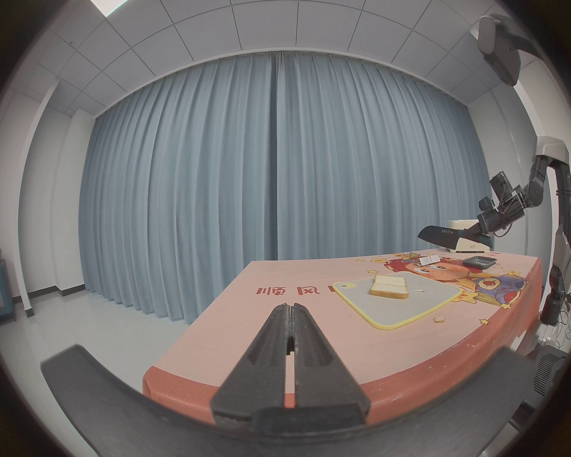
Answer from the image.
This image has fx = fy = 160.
From the viewpoint, the spot at (316, 144) is farther than the spot at (356, 275) by approximately 73.4 cm.
From where the picture was taken, the spot at (216, 266) is about 117.2 cm away.
The photo places the spot at (225, 115) at a depth of 112.6 cm.
The direct distance between the spot at (211, 153) and the spot at (256, 250) works out to 89.7 cm.
The spot at (415, 178) sits 116.0 cm from the camera.
The distance between the lens and the spot at (256, 250) is 115.6 cm.
